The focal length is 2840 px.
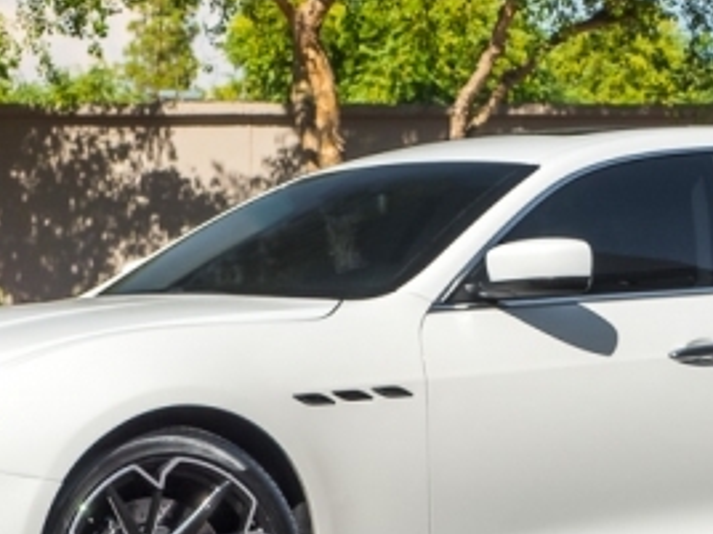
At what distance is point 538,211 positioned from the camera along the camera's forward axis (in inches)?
325

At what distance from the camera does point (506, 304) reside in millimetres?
7997

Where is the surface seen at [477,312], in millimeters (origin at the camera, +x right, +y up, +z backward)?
(339, -127, -7941)

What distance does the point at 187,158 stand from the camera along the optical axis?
25.2 m

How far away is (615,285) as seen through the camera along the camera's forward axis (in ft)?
27.1

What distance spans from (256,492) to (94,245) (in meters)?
18.1

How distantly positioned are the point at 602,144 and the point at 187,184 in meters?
16.8

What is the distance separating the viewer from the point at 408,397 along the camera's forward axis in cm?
774

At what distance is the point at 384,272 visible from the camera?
8065mm

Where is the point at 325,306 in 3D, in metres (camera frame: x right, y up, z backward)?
(-0.08, -0.11, -7.84)

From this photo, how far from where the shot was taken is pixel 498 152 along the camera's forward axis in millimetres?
8643

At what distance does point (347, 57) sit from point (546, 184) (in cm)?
4211

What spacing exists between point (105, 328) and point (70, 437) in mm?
420

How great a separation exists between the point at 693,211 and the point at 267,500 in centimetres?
182

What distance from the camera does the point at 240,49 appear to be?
46584 millimetres

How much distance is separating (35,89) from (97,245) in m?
45.2

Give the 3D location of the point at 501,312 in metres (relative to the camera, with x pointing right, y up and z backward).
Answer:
(0.41, -0.13, -7.97)

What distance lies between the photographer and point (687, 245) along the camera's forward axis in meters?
8.46
